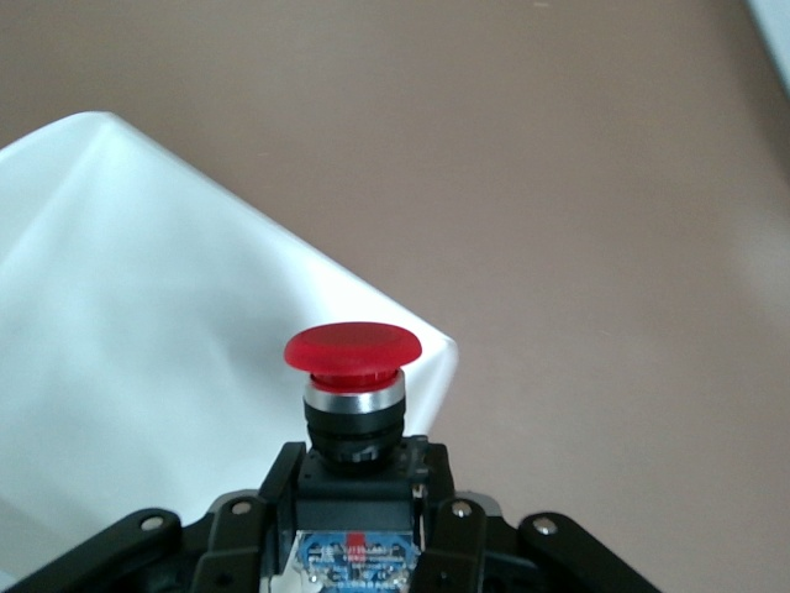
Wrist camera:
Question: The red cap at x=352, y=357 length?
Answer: I'd put the red cap at x=352, y=357 at 3.8 centimeters.

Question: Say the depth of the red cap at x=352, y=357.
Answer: That's 13.0 centimeters.

